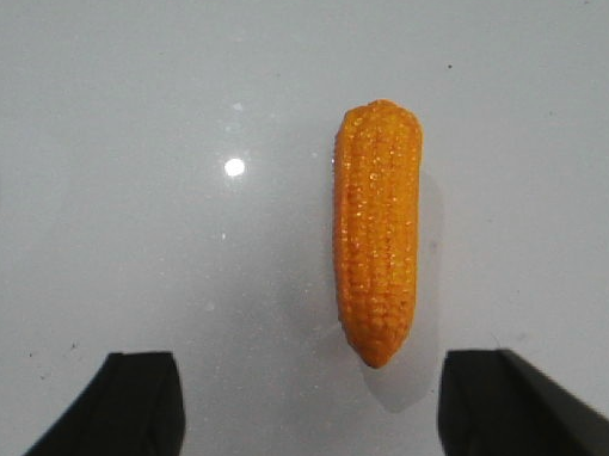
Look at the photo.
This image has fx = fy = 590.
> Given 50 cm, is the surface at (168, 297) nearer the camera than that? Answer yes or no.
Yes.
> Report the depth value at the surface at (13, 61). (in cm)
40.5 cm.
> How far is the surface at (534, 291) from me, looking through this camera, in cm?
29.9 cm.
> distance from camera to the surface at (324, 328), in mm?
302 mm.
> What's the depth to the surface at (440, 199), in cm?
32.6 cm.
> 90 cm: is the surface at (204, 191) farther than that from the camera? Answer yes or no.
No.
